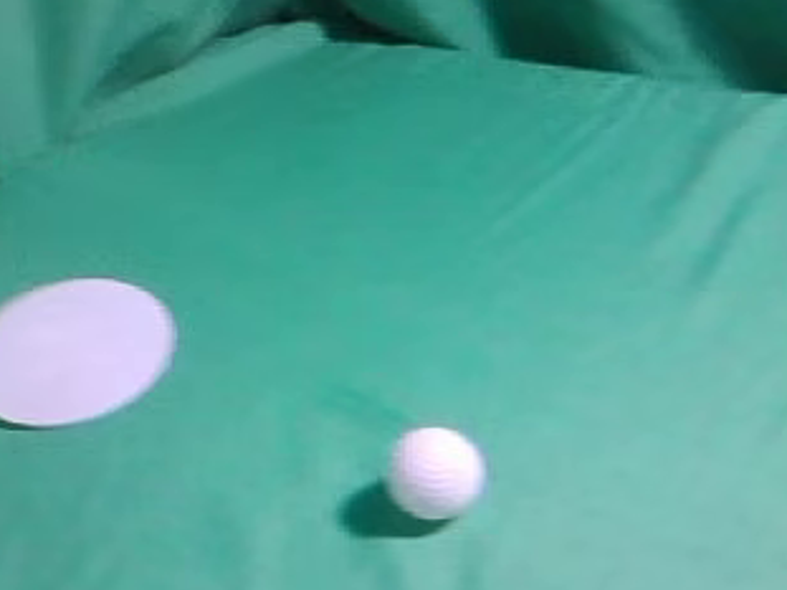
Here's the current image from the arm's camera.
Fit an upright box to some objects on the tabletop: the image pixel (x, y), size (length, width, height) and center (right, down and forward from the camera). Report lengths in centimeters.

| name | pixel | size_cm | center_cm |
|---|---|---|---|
| white ball | [433, 474] | [4.1, 3.0, 3.8] | [1.9, 8.4, 53.8] |

